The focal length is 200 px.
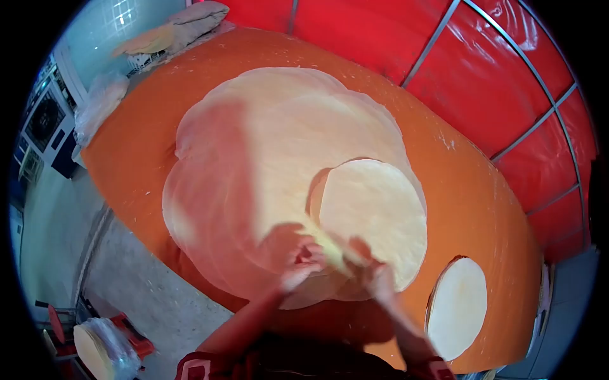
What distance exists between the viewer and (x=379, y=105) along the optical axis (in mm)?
705

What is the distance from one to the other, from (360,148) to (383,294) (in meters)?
0.45

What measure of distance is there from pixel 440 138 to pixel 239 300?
103.5 cm

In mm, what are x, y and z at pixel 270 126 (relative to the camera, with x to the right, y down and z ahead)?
(-111, -236, 547)

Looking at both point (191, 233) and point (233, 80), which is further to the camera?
point (233, 80)

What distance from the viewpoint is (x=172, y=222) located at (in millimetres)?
398

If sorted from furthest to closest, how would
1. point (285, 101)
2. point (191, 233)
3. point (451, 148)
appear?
point (451, 148), point (285, 101), point (191, 233)

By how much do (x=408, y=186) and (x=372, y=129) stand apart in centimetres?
24.1

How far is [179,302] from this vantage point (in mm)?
1033

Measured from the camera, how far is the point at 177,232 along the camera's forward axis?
0.39m

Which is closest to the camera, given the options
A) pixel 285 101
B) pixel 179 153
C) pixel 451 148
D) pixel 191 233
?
pixel 191 233

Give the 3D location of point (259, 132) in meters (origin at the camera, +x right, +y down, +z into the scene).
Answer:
(-0.140, -0.211, 0.531)

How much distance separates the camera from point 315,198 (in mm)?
474

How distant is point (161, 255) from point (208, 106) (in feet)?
1.61

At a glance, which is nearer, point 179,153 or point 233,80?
point 179,153

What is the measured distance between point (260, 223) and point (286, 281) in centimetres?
18.6

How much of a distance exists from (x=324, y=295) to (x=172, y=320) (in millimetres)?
1410

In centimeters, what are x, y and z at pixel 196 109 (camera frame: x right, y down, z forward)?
(-37.8, -32.3, 52.3)

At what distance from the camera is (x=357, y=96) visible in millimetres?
692

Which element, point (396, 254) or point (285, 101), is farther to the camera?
point (285, 101)

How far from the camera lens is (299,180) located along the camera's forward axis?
0.51m

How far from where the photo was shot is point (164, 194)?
1.340ft

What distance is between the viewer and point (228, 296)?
0.36m
